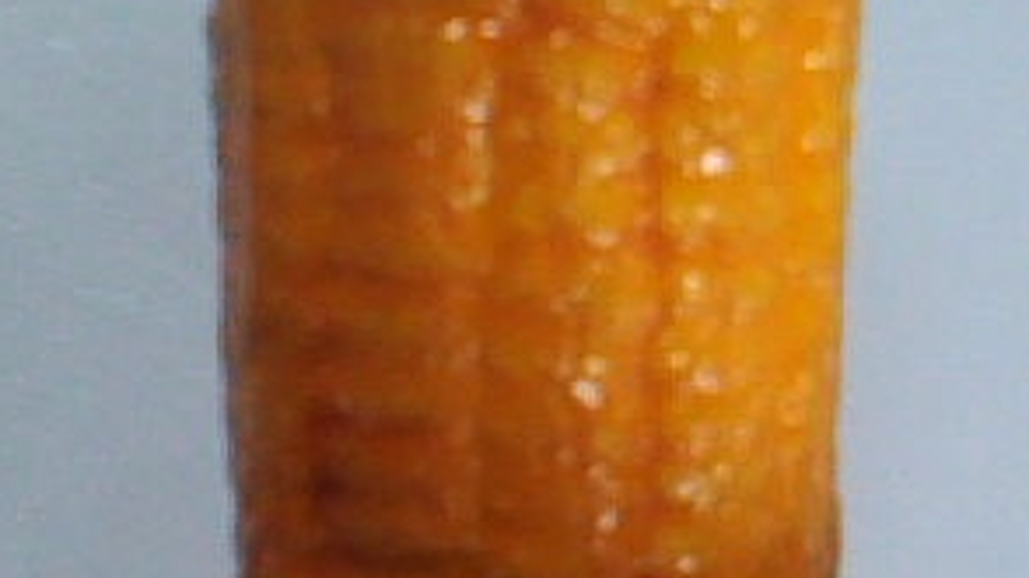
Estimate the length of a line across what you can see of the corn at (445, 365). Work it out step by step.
Actual size ≈ 3.7 cm
Edge pixels: (227, 358), (836, 379)
Size in the image = √((836 - 227)² + (379 - 358)²) = 609 px
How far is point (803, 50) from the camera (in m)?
0.098
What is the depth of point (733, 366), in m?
0.098
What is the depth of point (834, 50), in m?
0.101
